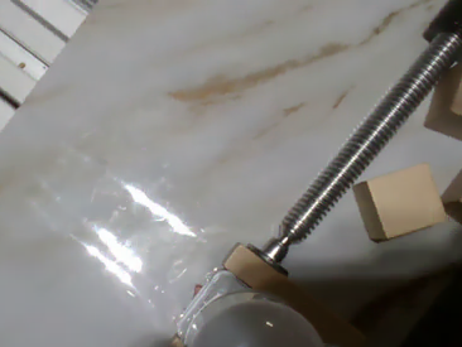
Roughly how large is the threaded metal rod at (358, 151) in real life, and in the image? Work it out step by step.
True size ≈ 14.5 cm
Edges: (268, 259), (457, 34)
Apparent size = √((457 - 268)² + (259 - 34)²) = 294 px
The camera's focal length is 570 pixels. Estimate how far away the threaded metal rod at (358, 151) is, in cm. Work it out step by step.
Distance from the camera = focal length · true size / apparent size = 570 · 14.5 / 294 = 28.1 cm
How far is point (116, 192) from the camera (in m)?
0.312
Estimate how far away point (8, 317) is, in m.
0.314
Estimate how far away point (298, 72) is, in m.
0.307
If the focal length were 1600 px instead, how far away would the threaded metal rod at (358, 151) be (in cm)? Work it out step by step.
Distance from the camera = focal length · true size / apparent size = 1600 · 14.5 / 294 = 78.9 cm
